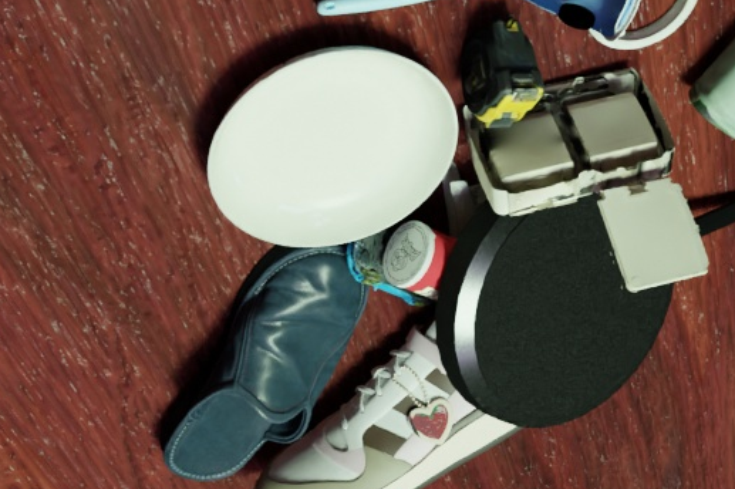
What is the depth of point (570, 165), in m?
0.93
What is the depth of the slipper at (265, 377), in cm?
104.5
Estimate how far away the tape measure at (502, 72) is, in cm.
93.3
